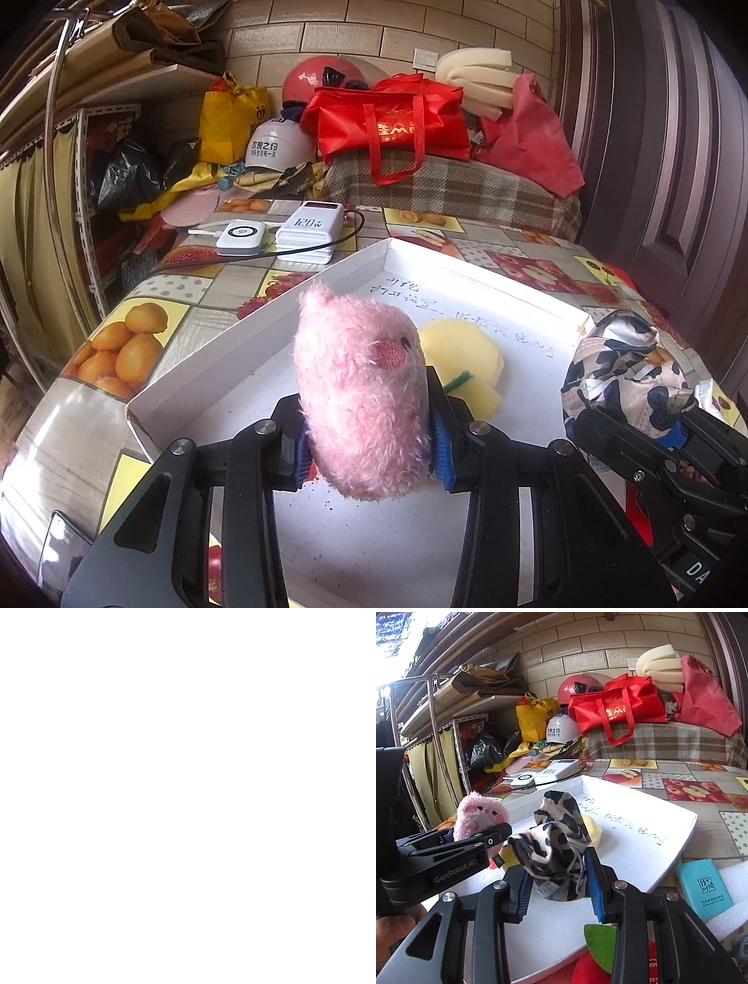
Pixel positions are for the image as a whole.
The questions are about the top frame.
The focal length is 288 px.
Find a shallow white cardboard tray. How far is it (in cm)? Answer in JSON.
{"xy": [262, 322], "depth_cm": 18.6}
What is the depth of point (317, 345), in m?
0.079
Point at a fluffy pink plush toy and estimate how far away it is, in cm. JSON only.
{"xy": [362, 398], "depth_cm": 7.2}
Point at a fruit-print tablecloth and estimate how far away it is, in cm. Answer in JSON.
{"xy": [125, 345], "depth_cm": 17.3}
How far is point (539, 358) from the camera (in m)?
0.235
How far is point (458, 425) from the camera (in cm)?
7.9
